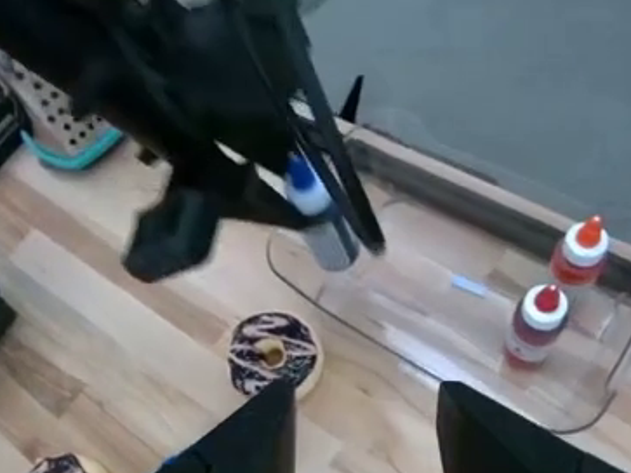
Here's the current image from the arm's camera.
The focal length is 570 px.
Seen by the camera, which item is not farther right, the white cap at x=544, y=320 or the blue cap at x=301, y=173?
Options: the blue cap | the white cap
the blue cap
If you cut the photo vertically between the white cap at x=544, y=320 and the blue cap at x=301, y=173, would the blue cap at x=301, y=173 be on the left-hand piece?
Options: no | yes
yes
